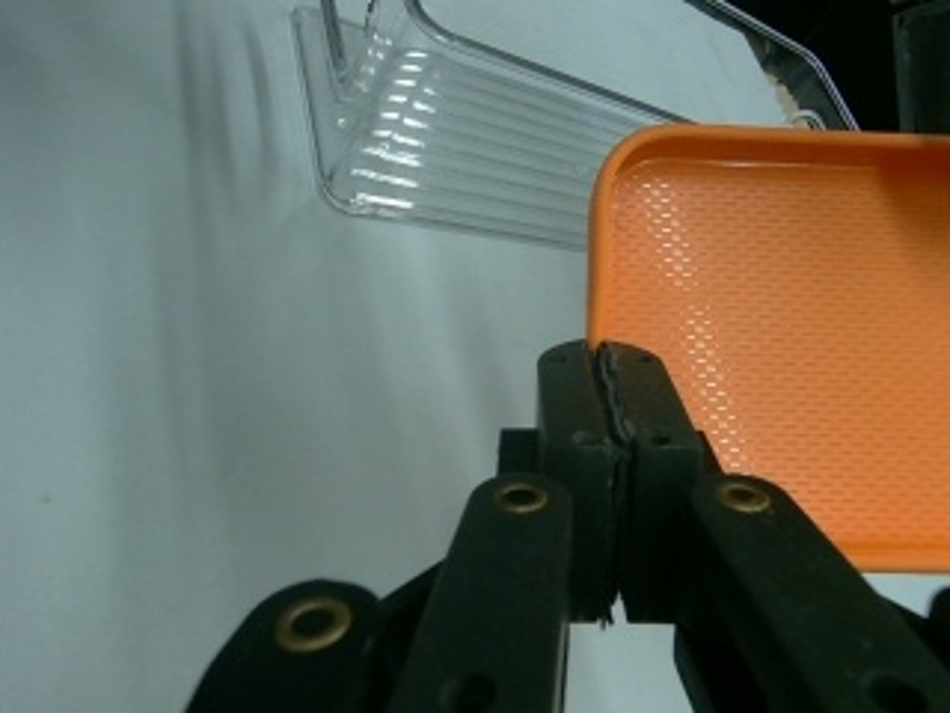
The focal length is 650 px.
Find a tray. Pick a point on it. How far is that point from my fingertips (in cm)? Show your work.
Where the fingertips would meet: at (590, 393), depth ≈ 11.2 cm
Tray: at (912, 349), depth ≈ 9.8 cm
Forward = object depth − fingertip depth = 9.8 − 11.2 = -1.4 cm
Right of the fingertips ≈ 4.8 cm
Down from the fingertips ≈ -0.7 cm
Distance = √(forward² + right² + down²) = √((-1.4)² + 4.8² + (-0.7)²) = 5.0 cm
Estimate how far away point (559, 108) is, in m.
0.216
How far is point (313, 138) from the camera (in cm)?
21.6
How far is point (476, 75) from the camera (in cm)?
18.5
